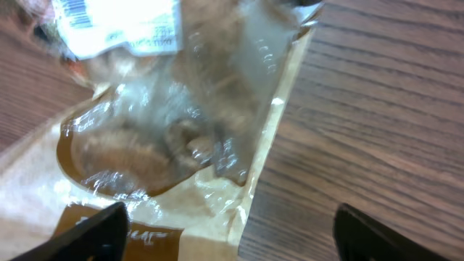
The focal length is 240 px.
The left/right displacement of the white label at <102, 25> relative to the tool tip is 7.3 cm left.
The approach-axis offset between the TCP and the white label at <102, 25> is 7.4 cm.
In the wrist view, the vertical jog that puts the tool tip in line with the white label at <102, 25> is 7.0 cm up.
